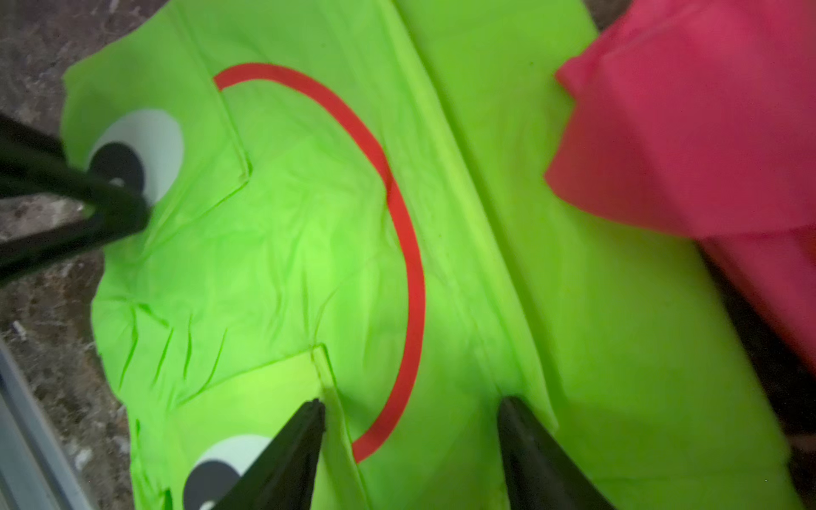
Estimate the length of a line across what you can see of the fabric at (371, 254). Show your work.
Physical span ≈ 23.3 cm
Opposite edges: (105, 255), (695, 253)
Span in pixels = √((695 - 105)² + (255 - 253)²) = 590 px
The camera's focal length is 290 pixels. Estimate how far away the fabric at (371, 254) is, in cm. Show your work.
Distance from the camera = focal length · physical span / span in pixels = 290 · 23.3 / 590 = 11.5 cm
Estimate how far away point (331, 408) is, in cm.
10.4
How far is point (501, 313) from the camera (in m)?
0.09
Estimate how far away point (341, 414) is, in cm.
10.4
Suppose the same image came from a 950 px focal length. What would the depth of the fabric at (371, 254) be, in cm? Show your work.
Distance from the camera = focal length · physical span / span in pixels = 950 · 23.3 / 590 = 37.5 cm
